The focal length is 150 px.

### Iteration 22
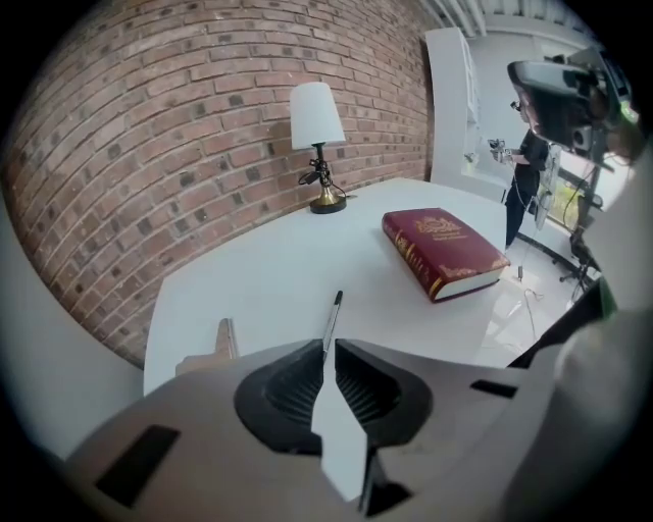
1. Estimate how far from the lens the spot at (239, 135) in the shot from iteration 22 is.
33.4 cm

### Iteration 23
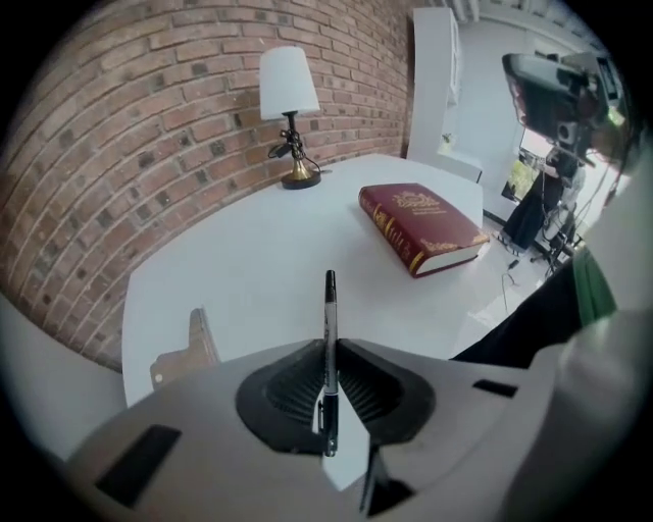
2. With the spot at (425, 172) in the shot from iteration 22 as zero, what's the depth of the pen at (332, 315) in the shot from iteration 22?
-88.4 cm
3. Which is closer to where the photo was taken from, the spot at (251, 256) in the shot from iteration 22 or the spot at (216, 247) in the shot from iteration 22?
the spot at (251, 256) in the shot from iteration 22
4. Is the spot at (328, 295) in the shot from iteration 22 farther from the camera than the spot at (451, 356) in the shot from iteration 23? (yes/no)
yes
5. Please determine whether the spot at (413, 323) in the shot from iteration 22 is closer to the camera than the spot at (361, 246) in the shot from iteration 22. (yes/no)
yes
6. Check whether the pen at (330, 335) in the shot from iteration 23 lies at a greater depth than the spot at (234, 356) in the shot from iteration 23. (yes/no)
no
